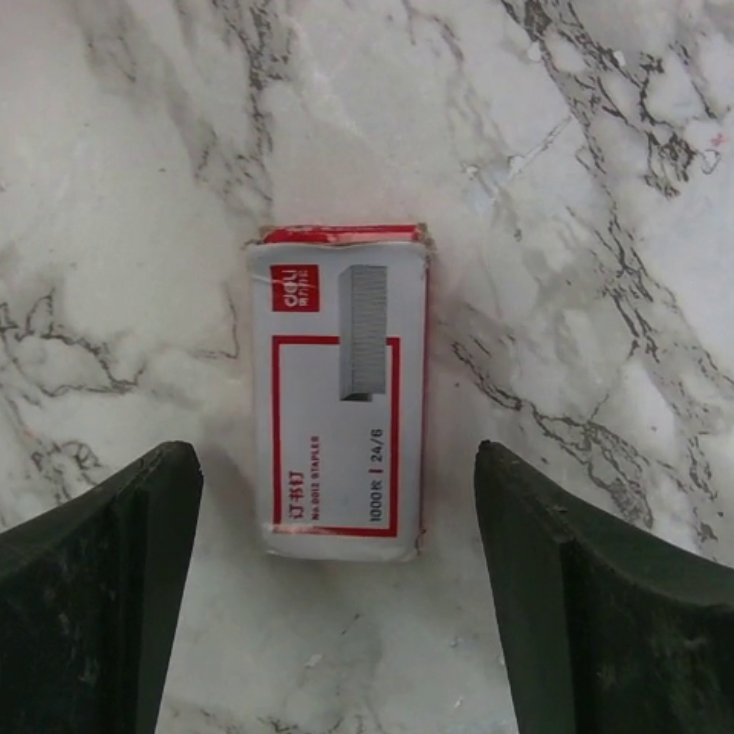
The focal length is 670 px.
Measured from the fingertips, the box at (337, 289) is 0.038 m away.
